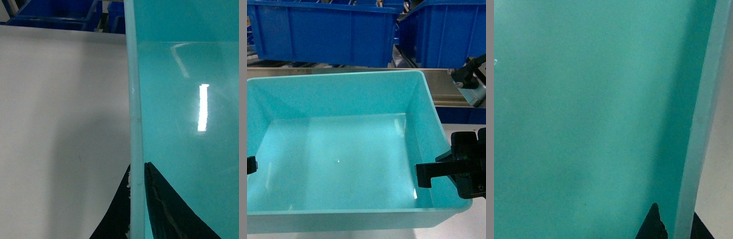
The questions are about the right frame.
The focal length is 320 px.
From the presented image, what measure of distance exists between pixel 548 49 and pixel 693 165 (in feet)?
0.499

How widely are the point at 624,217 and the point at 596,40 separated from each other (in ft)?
0.358

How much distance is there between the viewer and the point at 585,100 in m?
0.201

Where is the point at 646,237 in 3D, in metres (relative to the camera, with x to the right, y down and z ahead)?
(0.008, 0.030, 0.079)

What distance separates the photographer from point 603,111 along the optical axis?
0.196 meters

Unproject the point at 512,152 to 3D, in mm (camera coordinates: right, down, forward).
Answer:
(-65, 22, 212)

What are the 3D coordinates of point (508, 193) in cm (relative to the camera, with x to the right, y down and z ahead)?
(-6.7, 4.8, 20.9)

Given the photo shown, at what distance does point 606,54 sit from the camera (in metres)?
0.201

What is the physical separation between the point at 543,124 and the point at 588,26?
0.224 feet

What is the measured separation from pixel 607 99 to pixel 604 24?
48 mm

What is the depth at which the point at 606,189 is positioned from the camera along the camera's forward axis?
188mm

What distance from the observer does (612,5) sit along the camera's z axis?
0.203m

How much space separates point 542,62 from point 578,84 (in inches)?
1.18

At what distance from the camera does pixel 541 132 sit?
0.680 feet

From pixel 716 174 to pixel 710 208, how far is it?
2.8 centimetres

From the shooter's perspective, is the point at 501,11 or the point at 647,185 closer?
the point at 647,185

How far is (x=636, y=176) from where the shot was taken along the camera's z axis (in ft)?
0.602

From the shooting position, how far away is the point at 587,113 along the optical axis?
20.0cm

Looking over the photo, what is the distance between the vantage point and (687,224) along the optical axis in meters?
0.082
